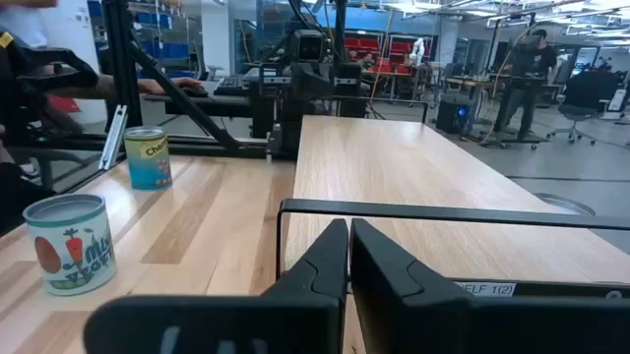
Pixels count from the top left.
Measured from the camera, pixel column 465, row 234 is 19.6 cm away.
Measured from the camera, pixel column 6, row 299 is 30.8 cm away.
Measured from the camera, pixel column 469, row 57 is 444.8 cm away.
